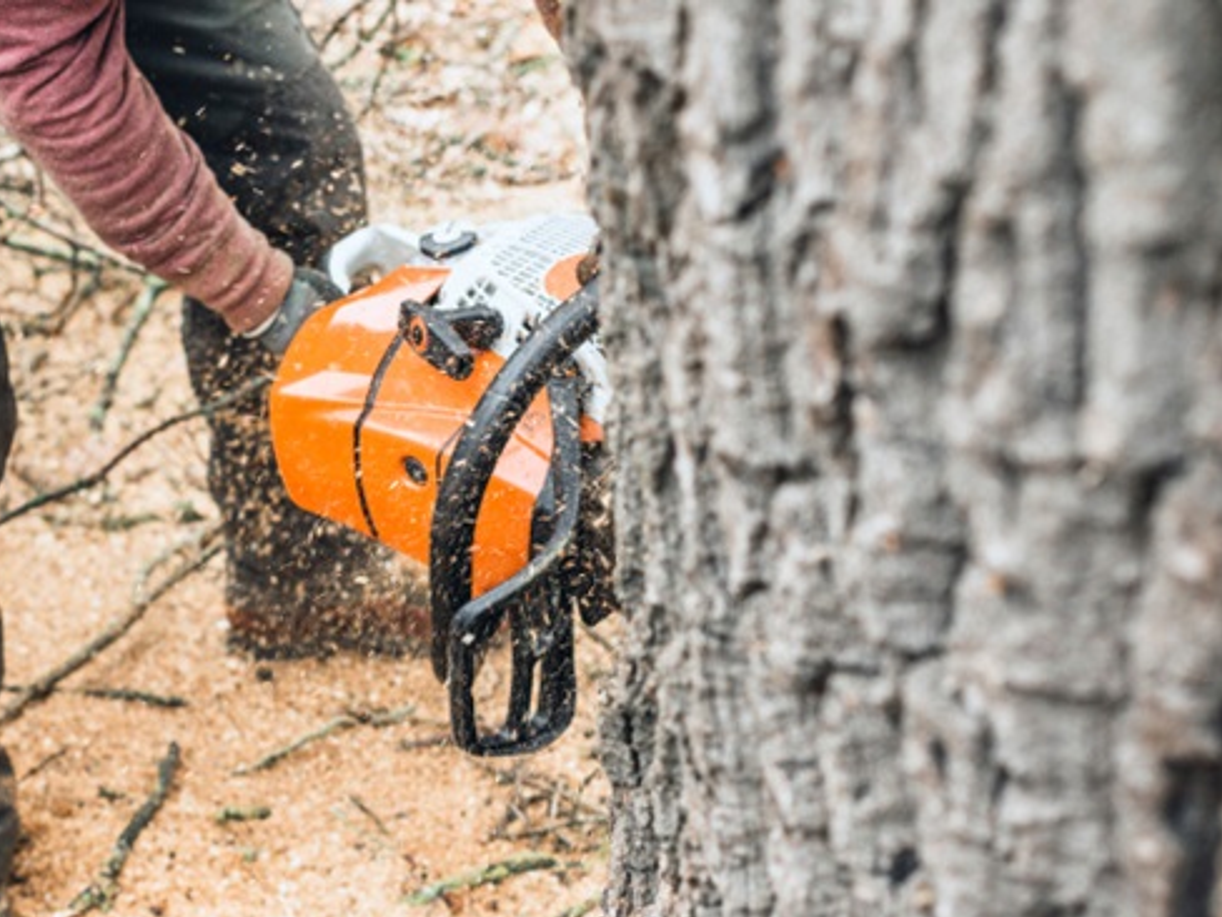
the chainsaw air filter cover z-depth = 1.46 metres
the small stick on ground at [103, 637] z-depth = 2.05 metres
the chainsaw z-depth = 1.38 metres
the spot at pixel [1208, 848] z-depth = 0.84 metres
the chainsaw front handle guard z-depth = 1.38 metres
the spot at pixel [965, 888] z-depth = 0.91 metres
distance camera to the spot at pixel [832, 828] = 0.95 metres
